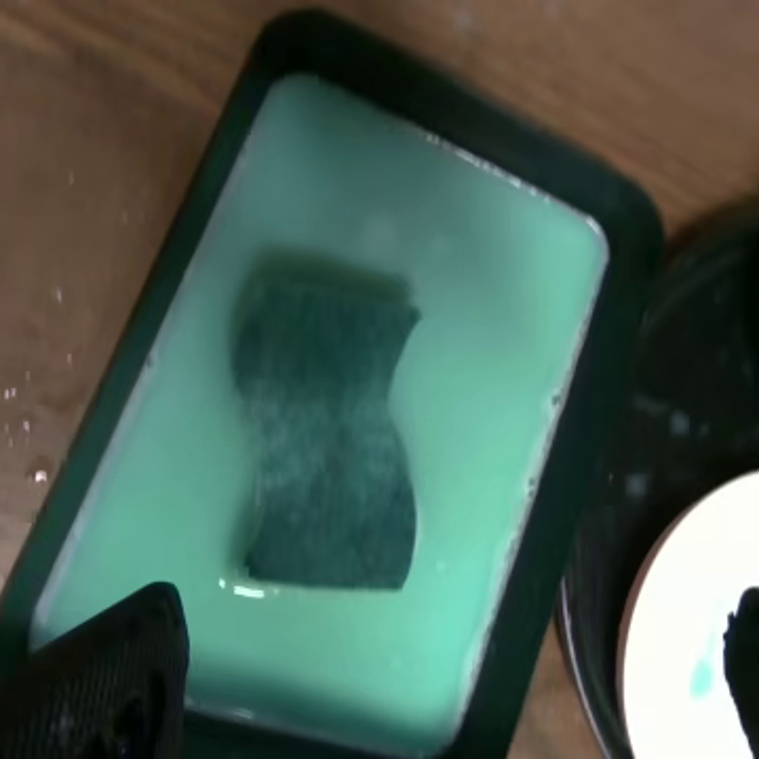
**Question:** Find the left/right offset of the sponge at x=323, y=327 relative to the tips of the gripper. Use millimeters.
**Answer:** left 50

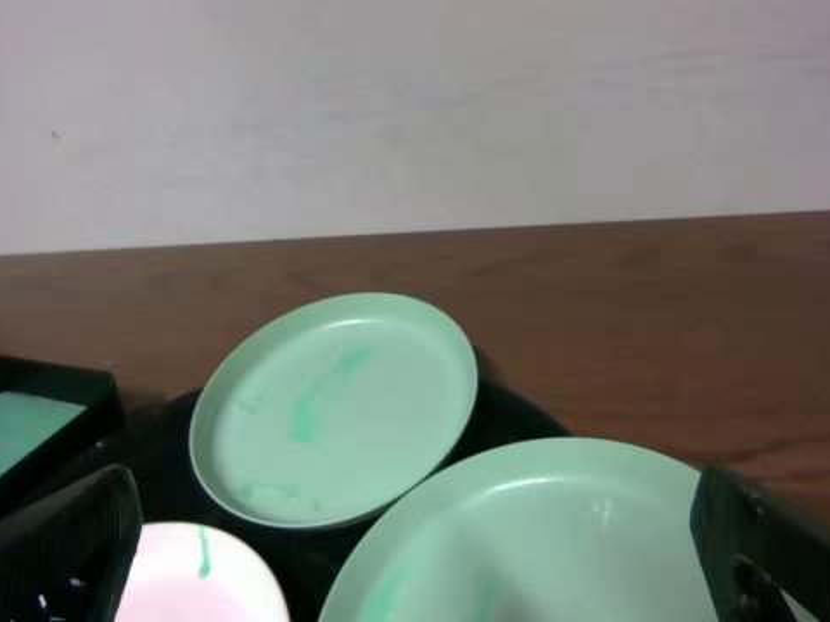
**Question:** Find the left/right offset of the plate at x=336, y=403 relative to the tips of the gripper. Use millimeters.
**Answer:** left 47

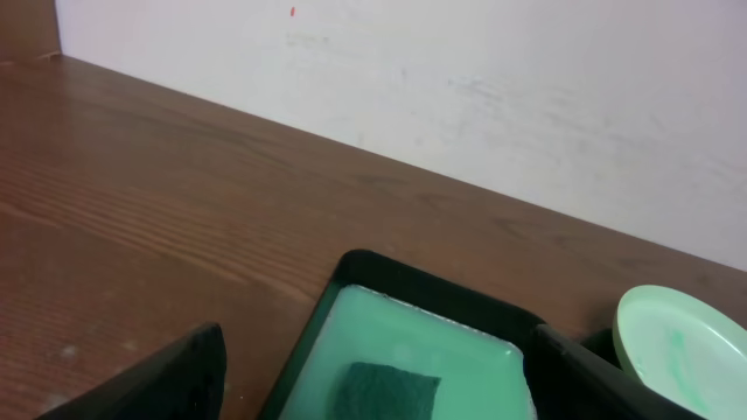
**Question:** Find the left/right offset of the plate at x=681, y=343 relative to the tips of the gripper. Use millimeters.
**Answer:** right 299

